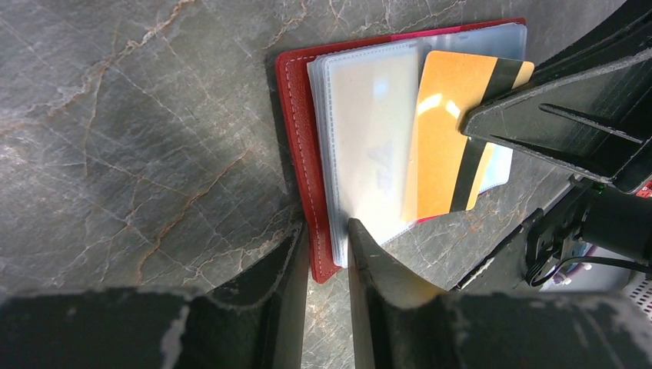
Estimate how far from the lens the spot at pixel (291, 290) is. A rough figure will do. 81 millimetres
Camera-to-spot at pixel (297, 183) range? A rough figure will do. 138 millimetres
between the spot at pixel (319, 217) and the spot at pixel (71, 284) which is further from camera the spot at pixel (319, 217)
What's the range from the camera to the spot at pixel (328, 33)? A rough figure will do. 130 millimetres
